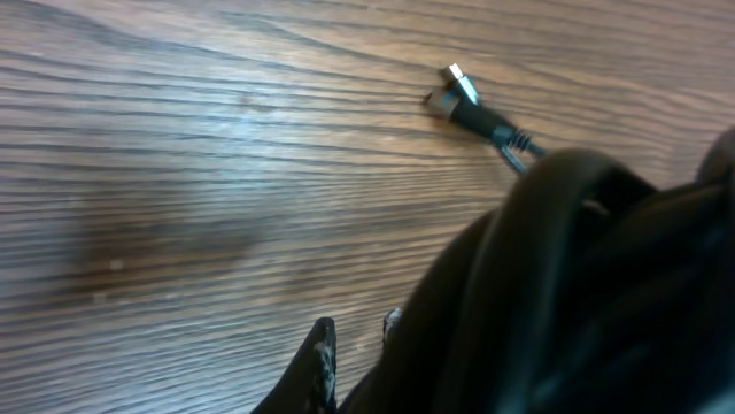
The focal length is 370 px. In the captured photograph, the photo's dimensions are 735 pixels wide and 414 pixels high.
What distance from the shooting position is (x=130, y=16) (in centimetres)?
11.9

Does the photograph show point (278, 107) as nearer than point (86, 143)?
No

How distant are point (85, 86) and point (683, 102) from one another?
1.270 ft

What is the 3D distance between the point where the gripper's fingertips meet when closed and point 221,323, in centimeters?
6.6

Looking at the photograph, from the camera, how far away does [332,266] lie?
155 millimetres

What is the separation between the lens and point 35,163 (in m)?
0.108

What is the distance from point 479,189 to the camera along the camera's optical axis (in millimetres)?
192

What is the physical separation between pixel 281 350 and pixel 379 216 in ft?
0.221

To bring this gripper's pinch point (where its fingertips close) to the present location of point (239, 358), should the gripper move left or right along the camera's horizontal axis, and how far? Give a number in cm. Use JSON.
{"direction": "left", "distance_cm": 4.7}

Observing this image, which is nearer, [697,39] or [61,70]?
[61,70]

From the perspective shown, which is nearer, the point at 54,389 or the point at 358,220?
the point at 54,389

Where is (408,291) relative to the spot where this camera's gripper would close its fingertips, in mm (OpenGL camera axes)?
(19, -5, -77)

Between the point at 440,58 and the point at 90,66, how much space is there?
13.9cm

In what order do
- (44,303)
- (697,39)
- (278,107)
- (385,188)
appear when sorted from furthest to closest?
1. (697,39)
2. (385,188)
3. (278,107)
4. (44,303)

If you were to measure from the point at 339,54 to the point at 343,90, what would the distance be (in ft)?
0.048

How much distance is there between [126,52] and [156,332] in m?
0.092

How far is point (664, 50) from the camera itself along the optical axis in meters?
0.278

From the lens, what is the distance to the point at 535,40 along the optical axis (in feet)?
0.689

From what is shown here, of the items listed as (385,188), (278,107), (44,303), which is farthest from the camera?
(385,188)

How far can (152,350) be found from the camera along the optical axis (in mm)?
124

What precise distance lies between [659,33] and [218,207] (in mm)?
332

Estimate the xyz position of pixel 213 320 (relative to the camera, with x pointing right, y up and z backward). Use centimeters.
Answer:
(-5.6, -4.0, -13.3)

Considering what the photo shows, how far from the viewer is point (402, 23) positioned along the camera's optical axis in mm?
167

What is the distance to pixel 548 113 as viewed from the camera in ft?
0.710

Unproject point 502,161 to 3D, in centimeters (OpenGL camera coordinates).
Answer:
(7.2, 2.5, -20.0)

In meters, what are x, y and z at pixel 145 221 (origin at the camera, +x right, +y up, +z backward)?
(-0.074, -0.004, -0.122)

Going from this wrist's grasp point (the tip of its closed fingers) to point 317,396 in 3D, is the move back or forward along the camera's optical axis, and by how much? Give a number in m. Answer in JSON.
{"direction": "back", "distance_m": 0.036}
